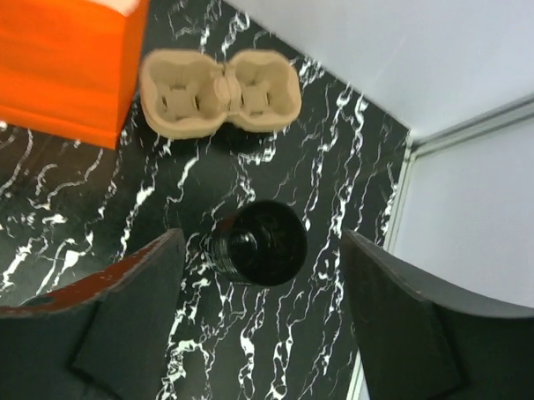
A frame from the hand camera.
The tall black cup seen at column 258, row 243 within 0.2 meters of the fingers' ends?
No.

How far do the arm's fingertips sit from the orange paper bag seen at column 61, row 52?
0.211 meters.

